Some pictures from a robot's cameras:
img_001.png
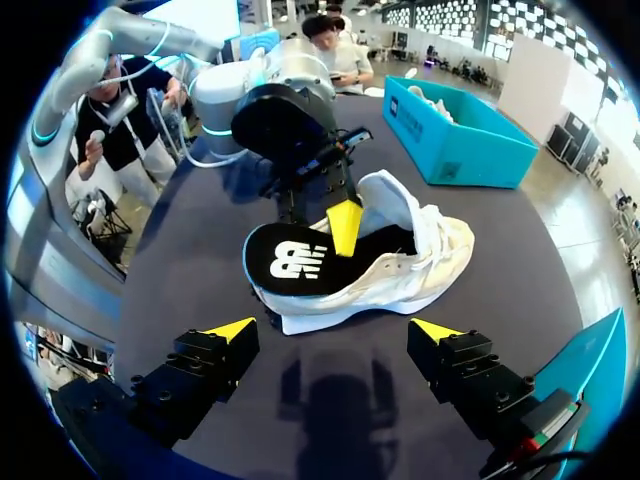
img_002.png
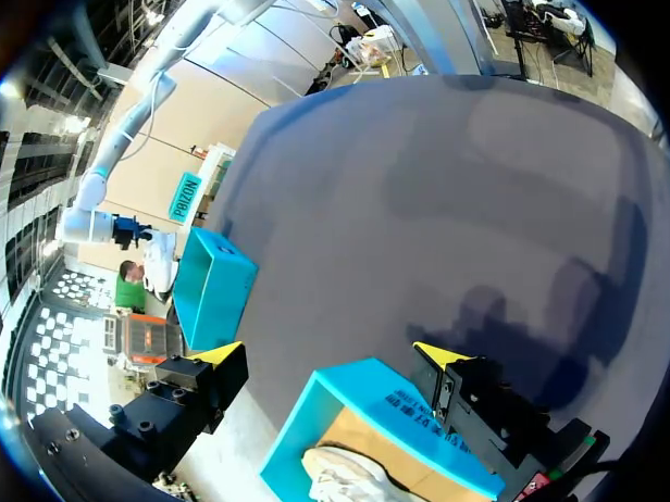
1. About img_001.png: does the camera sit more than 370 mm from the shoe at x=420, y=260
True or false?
False
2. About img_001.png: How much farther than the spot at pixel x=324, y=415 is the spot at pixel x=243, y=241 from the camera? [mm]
132 mm
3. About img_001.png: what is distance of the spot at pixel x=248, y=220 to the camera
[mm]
339 mm
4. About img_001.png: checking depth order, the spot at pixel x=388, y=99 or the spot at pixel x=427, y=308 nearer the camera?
The spot at pixel x=427, y=308
